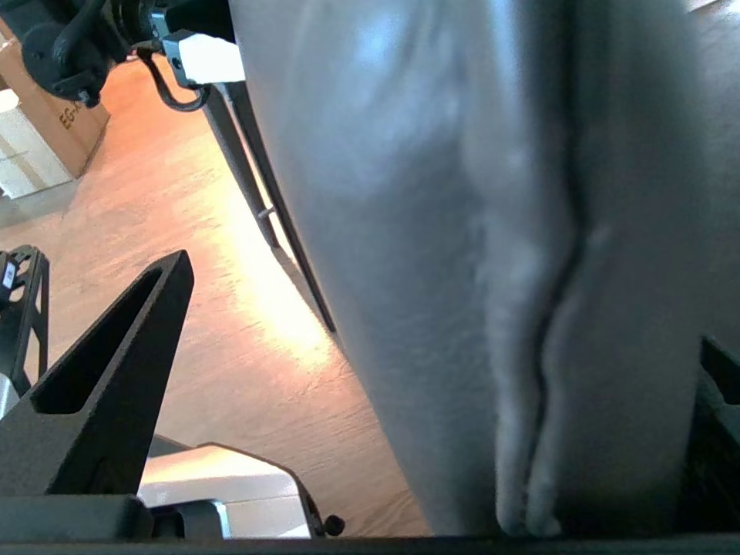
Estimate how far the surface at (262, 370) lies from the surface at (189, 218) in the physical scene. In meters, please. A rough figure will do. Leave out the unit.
0.7
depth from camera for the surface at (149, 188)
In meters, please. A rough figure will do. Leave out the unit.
1.6
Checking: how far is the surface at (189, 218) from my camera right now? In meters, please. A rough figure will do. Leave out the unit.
1.4
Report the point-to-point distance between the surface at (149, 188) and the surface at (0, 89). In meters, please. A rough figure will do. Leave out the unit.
0.8
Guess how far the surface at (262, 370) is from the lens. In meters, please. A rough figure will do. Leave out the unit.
1.0
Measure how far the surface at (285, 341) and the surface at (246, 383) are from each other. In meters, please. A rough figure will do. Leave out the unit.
0.1
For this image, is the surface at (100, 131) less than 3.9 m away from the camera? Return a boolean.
true
